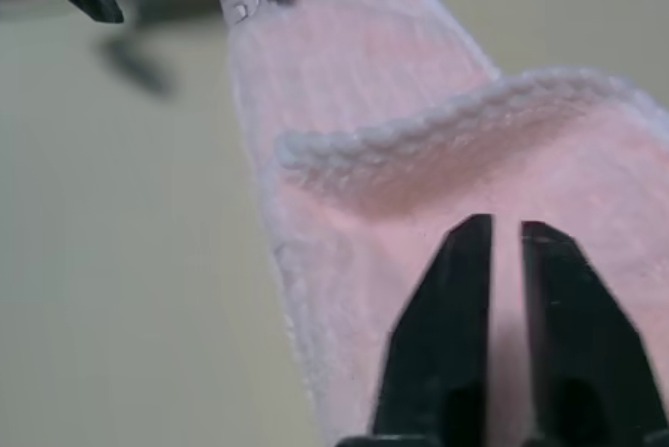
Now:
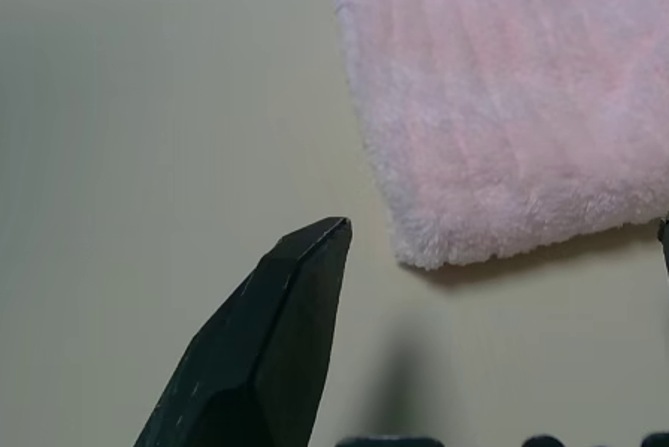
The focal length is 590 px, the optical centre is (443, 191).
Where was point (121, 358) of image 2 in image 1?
out of view
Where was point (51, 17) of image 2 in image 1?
out of view
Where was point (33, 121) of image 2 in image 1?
out of view
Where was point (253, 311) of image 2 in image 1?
on the gripper
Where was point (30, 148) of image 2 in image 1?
out of view
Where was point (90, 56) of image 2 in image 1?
out of view
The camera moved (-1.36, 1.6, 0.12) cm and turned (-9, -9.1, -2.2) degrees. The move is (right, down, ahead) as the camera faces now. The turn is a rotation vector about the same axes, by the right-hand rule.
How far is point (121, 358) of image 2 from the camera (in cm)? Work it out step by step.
Match in image 1: out of view, so can't triangulate
Estimated depth ~ 15.1 cm
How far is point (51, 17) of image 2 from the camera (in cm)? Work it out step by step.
Match in image 1: out of view, so can't triangulate
Estimated depth ~ 25.1 cm
